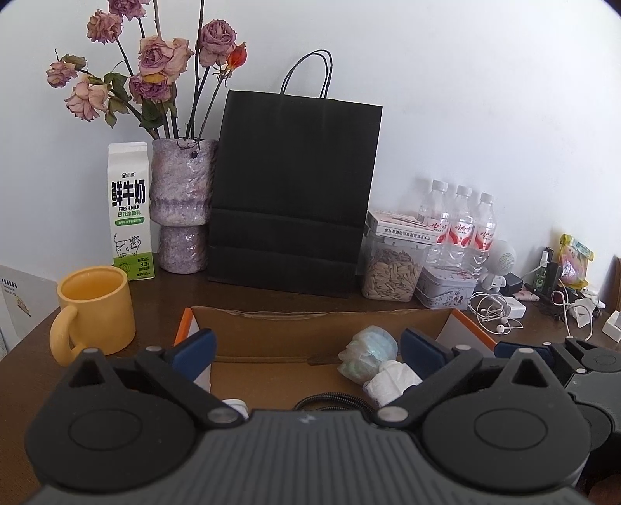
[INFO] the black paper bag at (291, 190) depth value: 449 mm
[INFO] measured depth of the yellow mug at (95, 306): 241 mm
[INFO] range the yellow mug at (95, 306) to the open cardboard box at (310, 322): 236 mm
